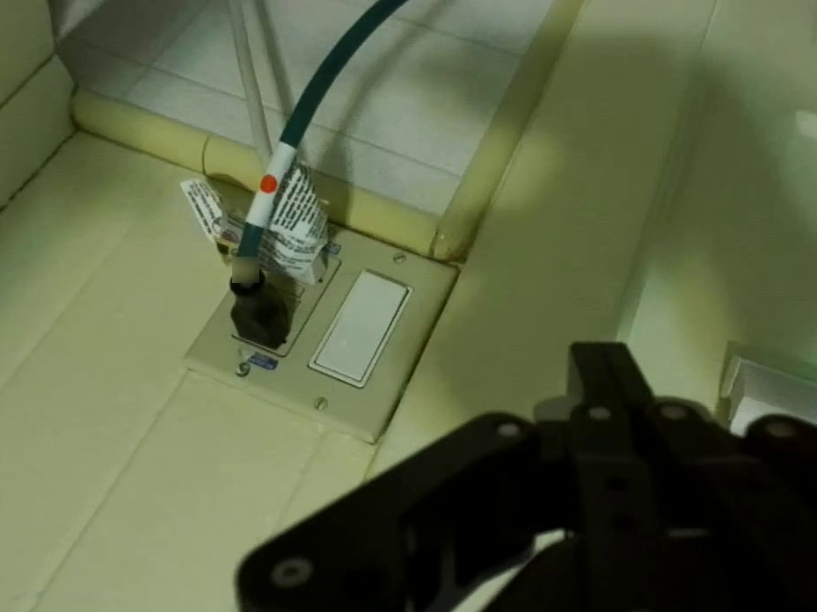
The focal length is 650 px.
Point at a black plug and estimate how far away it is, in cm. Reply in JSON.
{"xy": [259, 315], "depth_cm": 31.9}
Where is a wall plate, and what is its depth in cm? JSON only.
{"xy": [353, 407], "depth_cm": 33.3}
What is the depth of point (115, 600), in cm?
29.2
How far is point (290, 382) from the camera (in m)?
0.34
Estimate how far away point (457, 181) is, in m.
0.39
